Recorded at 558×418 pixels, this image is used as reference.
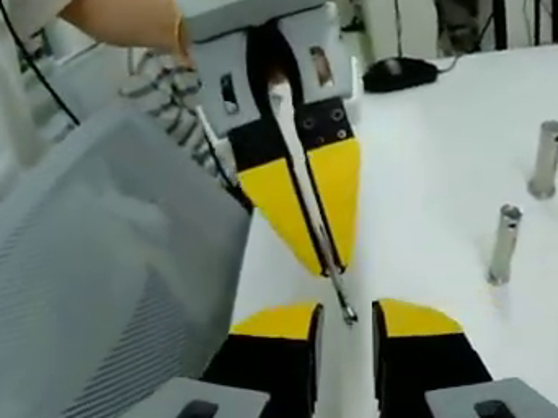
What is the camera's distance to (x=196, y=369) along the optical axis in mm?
229

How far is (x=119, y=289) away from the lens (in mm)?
220

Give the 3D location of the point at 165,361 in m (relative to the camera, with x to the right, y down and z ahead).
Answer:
(-0.082, 0.109, 0.218)

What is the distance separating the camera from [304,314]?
0.341ft

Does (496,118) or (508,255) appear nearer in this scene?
(508,255)

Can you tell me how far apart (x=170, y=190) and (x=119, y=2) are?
0.656ft

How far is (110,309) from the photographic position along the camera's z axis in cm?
21.0

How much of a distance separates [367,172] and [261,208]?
0.22 meters

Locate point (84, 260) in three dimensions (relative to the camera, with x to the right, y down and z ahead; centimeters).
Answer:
(-13.5, 4.0, 21.1)

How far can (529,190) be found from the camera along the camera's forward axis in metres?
0.24

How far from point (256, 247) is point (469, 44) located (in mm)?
2558

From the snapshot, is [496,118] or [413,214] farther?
[496,118]

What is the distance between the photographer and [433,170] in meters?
0.30

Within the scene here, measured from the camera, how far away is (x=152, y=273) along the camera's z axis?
24.2 cm

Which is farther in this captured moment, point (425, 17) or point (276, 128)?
point (425, 17)

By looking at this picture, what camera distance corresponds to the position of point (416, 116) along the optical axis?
368mm

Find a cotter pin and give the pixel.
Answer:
[338,286]

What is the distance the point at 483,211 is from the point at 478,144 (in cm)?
9.6
